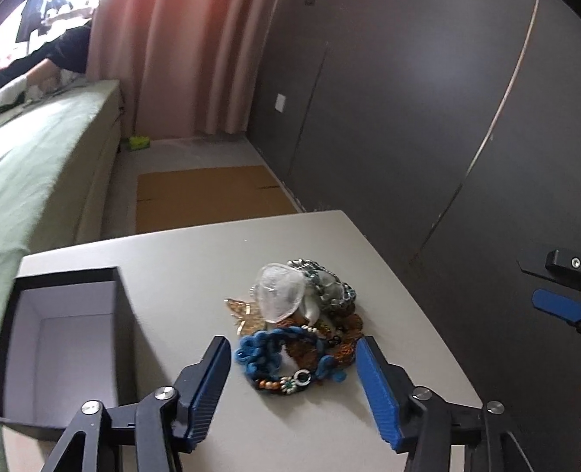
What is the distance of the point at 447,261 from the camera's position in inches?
22.38

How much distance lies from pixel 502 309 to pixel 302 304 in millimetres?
517

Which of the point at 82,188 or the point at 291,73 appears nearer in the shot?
the point at 82,188

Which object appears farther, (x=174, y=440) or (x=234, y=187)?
(x=234, y=187)

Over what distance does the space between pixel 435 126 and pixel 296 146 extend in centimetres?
68.3

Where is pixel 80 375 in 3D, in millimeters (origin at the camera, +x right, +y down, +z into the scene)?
(-162, 99, 134)

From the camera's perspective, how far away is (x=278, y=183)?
4.273ft

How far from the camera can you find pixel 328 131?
3.077 ft

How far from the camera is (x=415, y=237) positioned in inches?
25.81

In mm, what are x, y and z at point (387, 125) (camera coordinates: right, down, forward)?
(277, -327, 691)

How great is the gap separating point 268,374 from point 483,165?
0.586 metres

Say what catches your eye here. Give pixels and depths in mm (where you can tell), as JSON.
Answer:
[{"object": "black box", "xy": [61, 343]}, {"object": "blue braided bracelet", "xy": [277, 348]}, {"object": "pale table", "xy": [290, 456], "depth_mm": 137}]

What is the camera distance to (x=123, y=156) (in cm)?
123.4

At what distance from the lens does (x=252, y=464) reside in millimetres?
127

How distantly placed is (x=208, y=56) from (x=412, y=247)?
136.4 cm

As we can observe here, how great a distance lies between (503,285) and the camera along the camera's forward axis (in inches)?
17.01

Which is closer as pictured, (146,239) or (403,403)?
(403,403)

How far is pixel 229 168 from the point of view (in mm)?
1323
